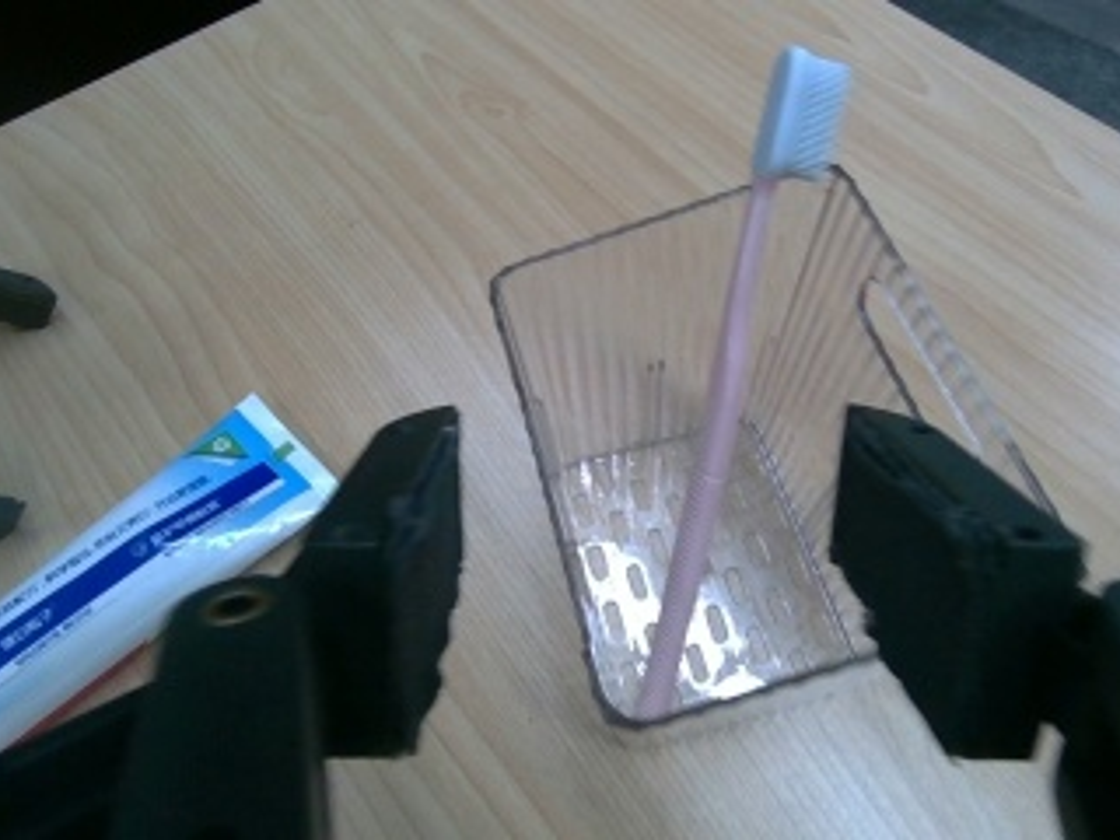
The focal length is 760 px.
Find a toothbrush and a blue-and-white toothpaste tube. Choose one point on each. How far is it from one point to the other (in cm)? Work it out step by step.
Toothbrush: at (799, 120), depth ≈ 17.0 cm
Blue-and-white toothpaste tube: at (246, 484), depth ≈ 26.4 cm
Gap across the image ≈ 18.8 cm
Depth gap = 26.4 - 17.0 = 9.4 cm
Distance = √(gap across the image² + depth gap²) = √(18.8² + 9.4²) = 21.0 cm
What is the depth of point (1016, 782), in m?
0.219
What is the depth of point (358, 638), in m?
0.072
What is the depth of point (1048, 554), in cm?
6.9
